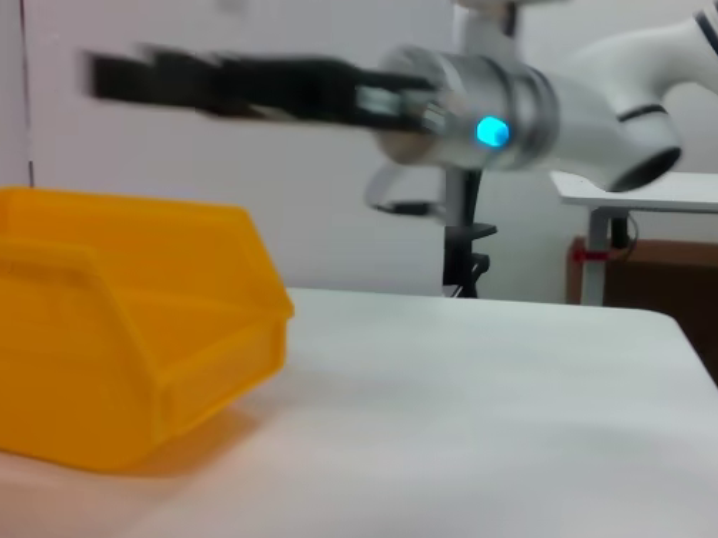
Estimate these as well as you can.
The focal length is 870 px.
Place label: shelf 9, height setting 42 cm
**Question:** How far back from the lens is the spot at pixel (321, 231)? (in m) Answer in JSON.
**Answer:** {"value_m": 0.838}

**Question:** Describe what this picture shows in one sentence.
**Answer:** A blurry white and black robot arm reaches over a white table with an open yellow-orange plastic bin on its left side.

**Question:** What distance is the spot at pixel (621, 252) from the camera at? (in m) Answer in JSON.
**Answer:** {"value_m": 2.491}

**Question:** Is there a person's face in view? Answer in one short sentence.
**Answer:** No, there is no person's face in view.

**Question:** Need depth of the spot at pixel (51, 278) from the camera. (in m) Answer in JSON.
**Answer:** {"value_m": 0.417}

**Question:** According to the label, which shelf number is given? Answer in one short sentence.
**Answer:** The label gives shelf 9.

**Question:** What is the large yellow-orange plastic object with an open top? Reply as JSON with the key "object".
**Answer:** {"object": "storage bin"}

